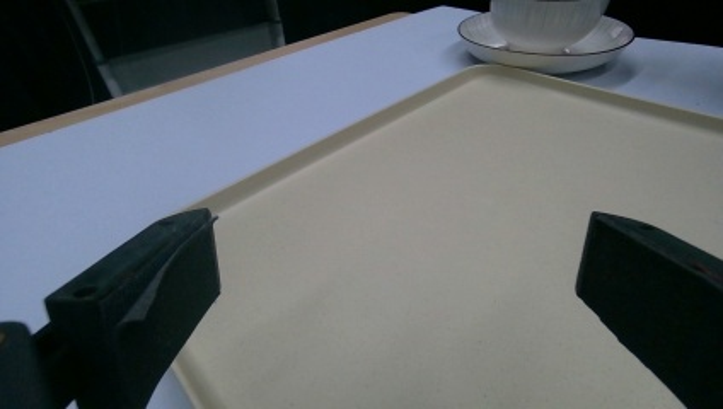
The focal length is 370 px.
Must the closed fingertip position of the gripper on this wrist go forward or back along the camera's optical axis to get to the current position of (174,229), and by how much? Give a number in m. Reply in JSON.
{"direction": "back", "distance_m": 0.036}

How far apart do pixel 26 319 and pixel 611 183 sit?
351 mm

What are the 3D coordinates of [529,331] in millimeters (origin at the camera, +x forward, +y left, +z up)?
(168, -76, -58)

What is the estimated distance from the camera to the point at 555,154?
276 millimetres

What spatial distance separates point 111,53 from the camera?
1.38 metres

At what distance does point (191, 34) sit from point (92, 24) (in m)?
0.34

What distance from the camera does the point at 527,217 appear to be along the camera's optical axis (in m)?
0.23

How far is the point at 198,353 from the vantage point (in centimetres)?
16.7

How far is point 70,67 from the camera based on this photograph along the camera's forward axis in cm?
137.0

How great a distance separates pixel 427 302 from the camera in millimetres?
183

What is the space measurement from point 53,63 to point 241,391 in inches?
67.36

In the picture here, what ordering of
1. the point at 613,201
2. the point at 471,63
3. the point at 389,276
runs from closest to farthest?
the point at 389,276
the point at 613,201
the point at 471,63

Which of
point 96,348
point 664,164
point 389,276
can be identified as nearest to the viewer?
point 96,348

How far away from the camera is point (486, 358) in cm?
15.9

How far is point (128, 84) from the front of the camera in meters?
1.46

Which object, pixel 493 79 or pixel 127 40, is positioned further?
pixel 127 40

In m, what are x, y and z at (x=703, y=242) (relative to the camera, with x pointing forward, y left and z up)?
(0.204, -0.190, -0.021)

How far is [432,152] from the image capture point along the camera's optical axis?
28.6 centimetres

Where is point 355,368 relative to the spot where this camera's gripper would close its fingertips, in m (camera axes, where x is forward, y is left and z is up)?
(0.045, 0.012, -0.063)

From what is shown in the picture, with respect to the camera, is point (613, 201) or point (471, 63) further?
point (471, 63)

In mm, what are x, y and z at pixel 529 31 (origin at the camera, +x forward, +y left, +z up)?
(372, -170, 176)

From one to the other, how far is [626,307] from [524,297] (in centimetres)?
11.0

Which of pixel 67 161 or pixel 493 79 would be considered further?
pixel 493 79

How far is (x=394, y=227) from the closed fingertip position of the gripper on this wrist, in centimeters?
11.2

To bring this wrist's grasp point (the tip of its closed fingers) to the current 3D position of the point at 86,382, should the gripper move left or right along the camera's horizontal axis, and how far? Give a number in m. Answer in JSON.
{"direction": "left", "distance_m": 0.052}

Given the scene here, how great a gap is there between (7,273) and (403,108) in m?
0.30

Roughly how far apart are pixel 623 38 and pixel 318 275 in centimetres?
40.8
